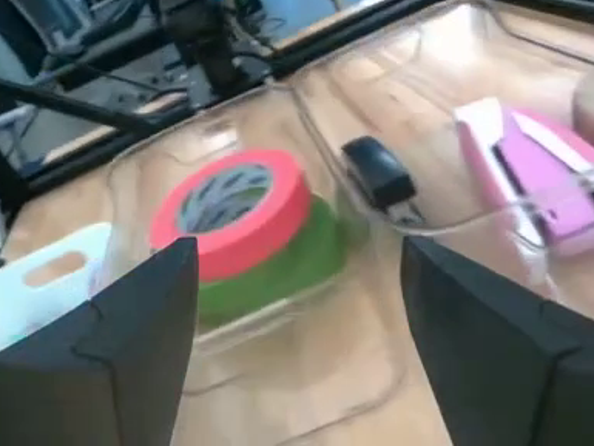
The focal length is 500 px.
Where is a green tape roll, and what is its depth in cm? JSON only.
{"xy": [310, 260], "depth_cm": 34.1}
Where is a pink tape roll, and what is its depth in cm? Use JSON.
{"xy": [215, 207], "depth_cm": 39.5}
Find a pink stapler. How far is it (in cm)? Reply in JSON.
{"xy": [526, 153], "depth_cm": 33.6}
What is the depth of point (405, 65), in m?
0.601
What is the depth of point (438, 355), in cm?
8.8
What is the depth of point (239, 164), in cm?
38.9
